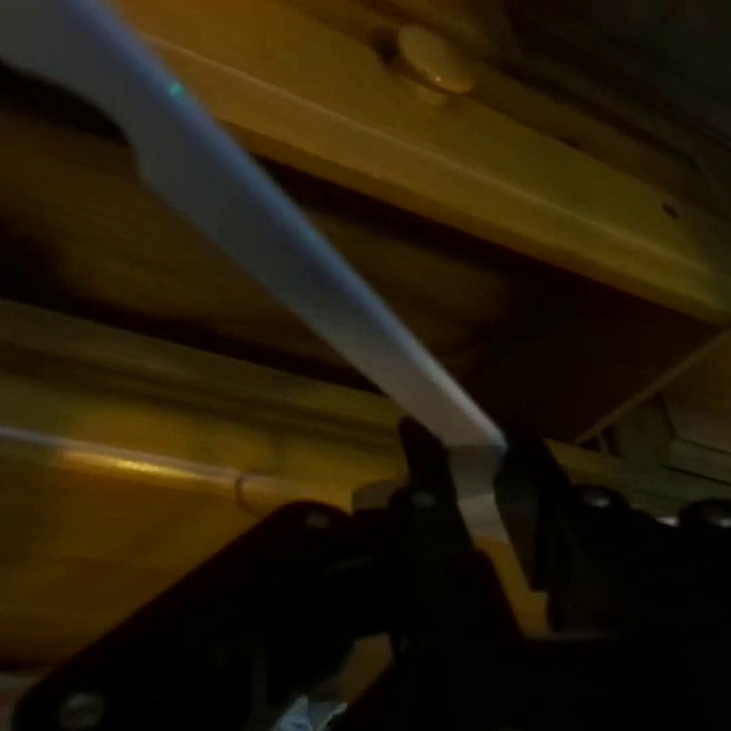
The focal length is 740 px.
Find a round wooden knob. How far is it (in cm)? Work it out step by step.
Position in the image: (433, 64)
Edges: (397, 34), (466, 92)
Size in the image = sqrt((466 - 397)^2 + (92 - 34)^2) = 90 px
Real size: about 4.2 cm
Depth = focal length * real size / size in the image = 740 * 4.2 / 90 = 34.5 cm
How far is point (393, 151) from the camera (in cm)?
32.8
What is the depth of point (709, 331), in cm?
44.3
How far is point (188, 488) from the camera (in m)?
0.307
